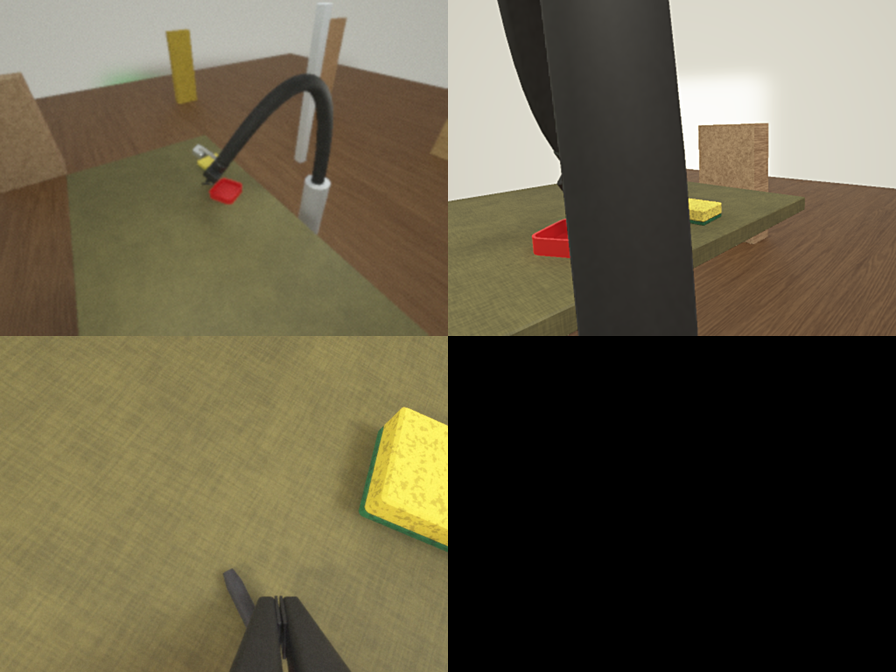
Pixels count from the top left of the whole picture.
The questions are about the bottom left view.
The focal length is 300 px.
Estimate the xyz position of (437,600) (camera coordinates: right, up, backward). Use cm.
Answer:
(11.8, -5.4, -15.4)

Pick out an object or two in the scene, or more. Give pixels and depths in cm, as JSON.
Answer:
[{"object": "plug", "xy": [239, 595], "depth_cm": 14.0}]

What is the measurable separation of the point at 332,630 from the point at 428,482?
9.2cm

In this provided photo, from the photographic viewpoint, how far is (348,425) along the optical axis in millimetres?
187

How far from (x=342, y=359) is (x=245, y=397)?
0.263 ft

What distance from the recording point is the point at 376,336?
21.6cm

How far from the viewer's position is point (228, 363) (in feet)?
0.637

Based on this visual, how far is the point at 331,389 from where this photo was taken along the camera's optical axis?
0.196 meters

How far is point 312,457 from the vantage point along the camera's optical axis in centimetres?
17.7

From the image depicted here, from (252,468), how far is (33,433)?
4.55 inches

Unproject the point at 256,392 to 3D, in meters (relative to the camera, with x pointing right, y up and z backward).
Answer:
(0.022, 0.070, -0.189)

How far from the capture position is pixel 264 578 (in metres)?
0.151

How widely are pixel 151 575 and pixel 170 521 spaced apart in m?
0.028

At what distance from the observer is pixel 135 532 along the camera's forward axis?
15.4 cm

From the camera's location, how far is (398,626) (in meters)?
0.148
